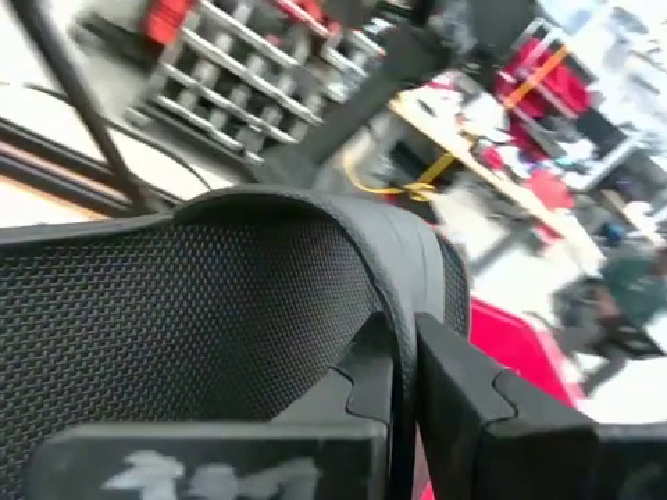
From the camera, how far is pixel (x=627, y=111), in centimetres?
399.0 centimetres
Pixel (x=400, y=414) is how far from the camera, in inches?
3.2 inches
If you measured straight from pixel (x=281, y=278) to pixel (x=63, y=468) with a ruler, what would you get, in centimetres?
10.2 centimetres
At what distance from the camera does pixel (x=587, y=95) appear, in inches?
163.1 inches
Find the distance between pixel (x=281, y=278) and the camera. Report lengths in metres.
0.138 metres
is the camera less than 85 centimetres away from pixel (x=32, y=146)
yes
